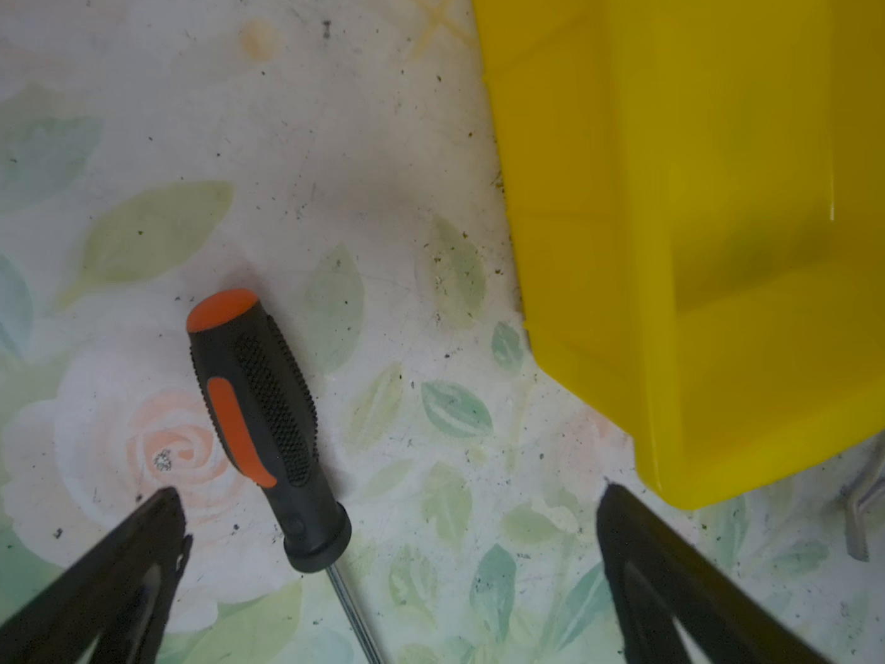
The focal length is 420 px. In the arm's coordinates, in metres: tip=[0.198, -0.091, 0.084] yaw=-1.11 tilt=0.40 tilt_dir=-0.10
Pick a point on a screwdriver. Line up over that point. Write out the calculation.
Screwdriver: at (251, 378)
Going straight down, the gripper lands at: (349, 386)
Offset right in the image ≈ -0.034 m
Offset up in the image ≈ 0.016 m
Image right, in the arm's axes = (cos(yaw), sin(yaw)) = (cos(-1.11), sin(-1.11)) = (0.445, -0.896)
Image up, in the arm's axes = (-sin(yaw), cos(yaw)) = (0.896, 0.445)
Move = offset right * image right + offset up * image up = -0.034 * (0.445, -0.896) + 0.016 * (0.896, 0.445) = (-0.001, 0.038) m
Goal = tip + move = (0.198, -0.091) + (-0.001, 0.038) = (0.197, -0.053) m
Distance to move = sqrt((-0.001)^2 + 0.038^2) = 0.038 m
Lined up already (within 0.02 m)? 0.038 >= 0.02, so no
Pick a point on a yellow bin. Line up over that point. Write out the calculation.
Yellow bin: at (751, 71)
Going straight down, the gripper lands at: (349, 386)
Offset right in the image ≈ 0.181 m
Offset up in the image ≈ 0.121 m
Image right, in the arm's axes = (cos(yaw), sin(yaw)) = (cos(-1.11), sin(-1.11)) = (0.445, -0.896)
Image up, in the arm's axes = (-sin(yaw), cos(yaw)) = (0.896, 0.445)
Move = offset right * image right + offset up * image up = 0.181 * (0.445, -0.896) + 0.121 * (0.896, 0.445) = (0.189, -0.108) m
Goal = tip + move = (0.198, -0.091) + (0.189, -0.108) = (0.387, -0.199) m
Distance to move = sqrt(0.189^2 + (-0.108)^2) = 0.218 m
Lined up already (within 0.02 m)? 0.218 >= 0.02, so no
